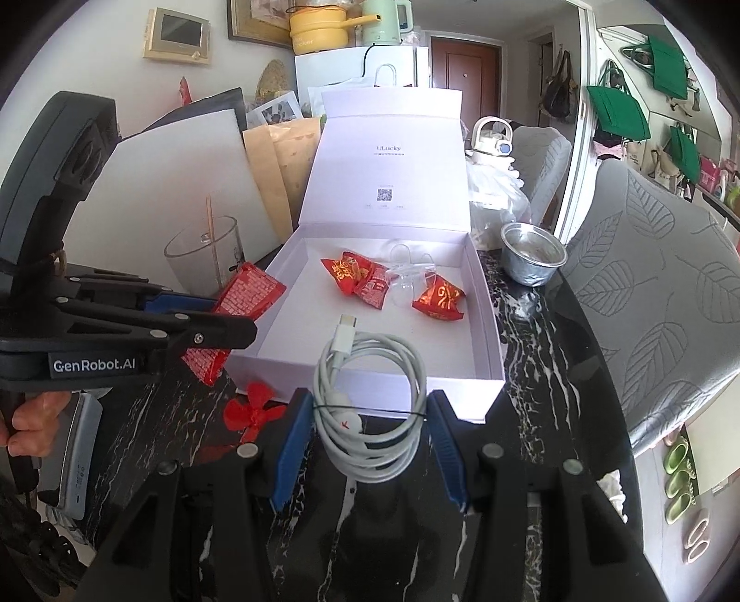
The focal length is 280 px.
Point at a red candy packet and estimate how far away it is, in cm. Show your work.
Location: (438, 302)
Edges: (433, 317), (454, 285)
Apparent size = sqrt((454 - 433)**2 + (317 - 285)**2) = 38 px
Real size ~ 4.0 cm
Depth = focal length * real size / apparent size = 280 * 4.0 / 38 = 29.5 cm
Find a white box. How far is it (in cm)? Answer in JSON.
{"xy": [386, 139], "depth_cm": 36.4}
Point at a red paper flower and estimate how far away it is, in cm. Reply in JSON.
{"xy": [248, 417], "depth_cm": 19.3}
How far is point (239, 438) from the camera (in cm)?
20.8
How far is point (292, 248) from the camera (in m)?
0.339
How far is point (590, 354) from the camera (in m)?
0.249
